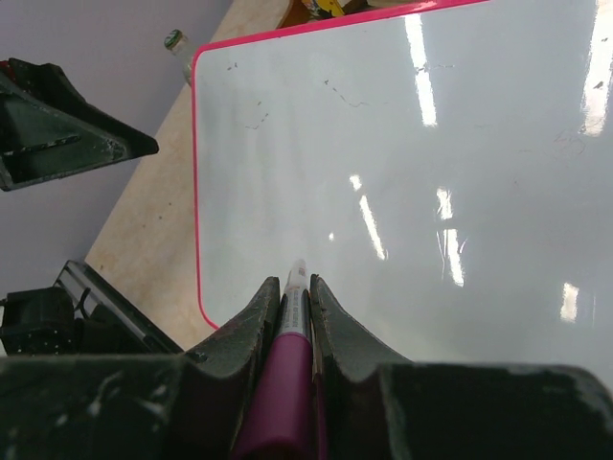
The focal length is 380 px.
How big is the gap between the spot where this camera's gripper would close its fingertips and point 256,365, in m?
0.07

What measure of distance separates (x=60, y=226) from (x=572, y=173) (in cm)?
83.0

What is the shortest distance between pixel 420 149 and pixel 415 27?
0.222 feet

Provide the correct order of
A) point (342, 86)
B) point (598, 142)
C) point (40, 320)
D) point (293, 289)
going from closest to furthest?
point (293, 289) → point (598, 142) → point (342, 86) → point (40, 320)

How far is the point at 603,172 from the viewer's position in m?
0.17

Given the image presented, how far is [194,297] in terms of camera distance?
505 mm

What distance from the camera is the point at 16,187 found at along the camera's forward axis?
0.26 m

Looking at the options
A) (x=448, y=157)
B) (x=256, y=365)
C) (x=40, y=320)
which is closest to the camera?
(x=256, y=365)

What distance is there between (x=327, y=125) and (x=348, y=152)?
0.03m

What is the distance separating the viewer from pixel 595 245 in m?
0.17

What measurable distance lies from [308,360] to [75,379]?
0.06m

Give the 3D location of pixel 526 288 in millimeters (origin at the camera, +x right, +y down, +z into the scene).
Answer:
(114, 29, 193)

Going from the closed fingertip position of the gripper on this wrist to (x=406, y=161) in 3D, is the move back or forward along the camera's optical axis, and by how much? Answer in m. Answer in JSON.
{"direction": "forward", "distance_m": 0.077}

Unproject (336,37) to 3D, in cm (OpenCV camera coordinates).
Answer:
(2.0, -12.6, 24.1)

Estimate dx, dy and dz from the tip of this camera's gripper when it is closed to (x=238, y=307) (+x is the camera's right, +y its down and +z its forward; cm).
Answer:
(-6.4, 5.3, 22.4)

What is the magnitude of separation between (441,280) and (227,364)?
180 millimetres

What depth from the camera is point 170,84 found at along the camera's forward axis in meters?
0.82

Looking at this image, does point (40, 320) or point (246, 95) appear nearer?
point (246, 95)

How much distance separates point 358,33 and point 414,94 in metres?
0.06

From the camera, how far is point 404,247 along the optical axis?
0.776 ft

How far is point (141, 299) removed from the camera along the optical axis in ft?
1.88

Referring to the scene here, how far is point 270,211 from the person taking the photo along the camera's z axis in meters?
0.31

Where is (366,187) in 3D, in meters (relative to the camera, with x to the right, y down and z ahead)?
(0.039, -0.030, 0.247)

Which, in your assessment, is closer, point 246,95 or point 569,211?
point 569,211

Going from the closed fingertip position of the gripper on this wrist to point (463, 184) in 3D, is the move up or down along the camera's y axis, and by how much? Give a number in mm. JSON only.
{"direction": "up", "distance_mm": 47}

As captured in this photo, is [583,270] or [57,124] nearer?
[583,270]

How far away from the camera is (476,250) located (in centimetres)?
20.7
